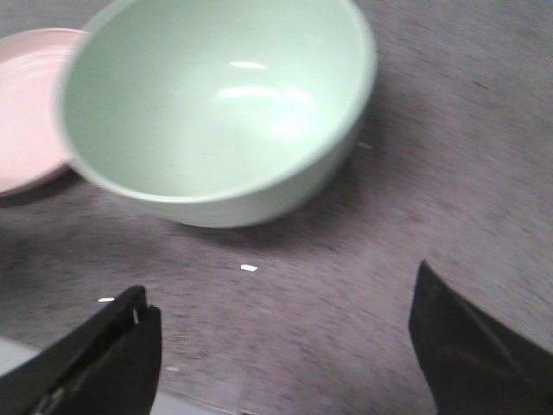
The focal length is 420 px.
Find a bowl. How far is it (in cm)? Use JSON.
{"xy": [212, 111], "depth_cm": 35.0}
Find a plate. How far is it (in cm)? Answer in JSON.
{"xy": [33, 55], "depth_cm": 43.6}
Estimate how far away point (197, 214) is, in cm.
22.1
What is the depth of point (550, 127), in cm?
30.8
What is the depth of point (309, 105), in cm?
33.2
